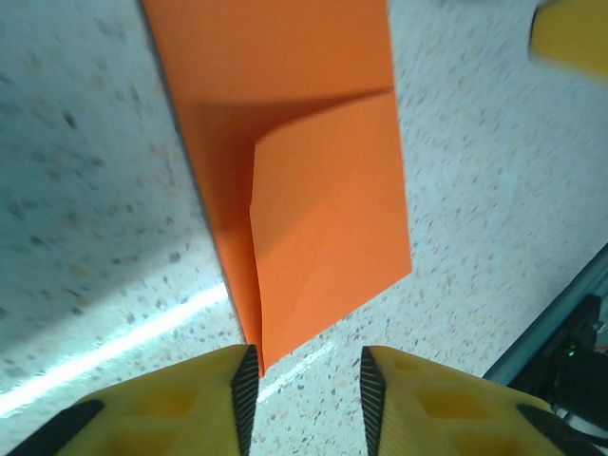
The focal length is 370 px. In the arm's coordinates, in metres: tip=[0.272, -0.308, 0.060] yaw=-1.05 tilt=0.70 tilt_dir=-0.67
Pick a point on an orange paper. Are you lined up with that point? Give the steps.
Orange paper: pixel (281, 85)
Where the gripper would land if it went straight down: (222, 297)
Gap right in the image ≈ 0.025 m
Gap up in the image ≈ 0.074 m
Image right, in the arm's axes = (cos(yaw), sin(yaw)) = (cos(-1.05), sin(-1.05)) = (0.498, -0.867)
Image up, in the arm's axes = (-sin(yaw), cos(yaw)) = (0.867, 0.498)
Move = gap right × image right + gap up × image up = 0.025 × (0.498, -0.867) + 0.074 × (0.867, 0.498) = (0.077, 0.015) m
New position = tip + move = (0.272, -0.308) + (0.077, 0.015) = (0.349, -0.293) m
Distance to move = √(0.077² + 0.015²) = 0.078 m
Lined up (within 0.02 m)? 0.078 ≥ 0.02, so no
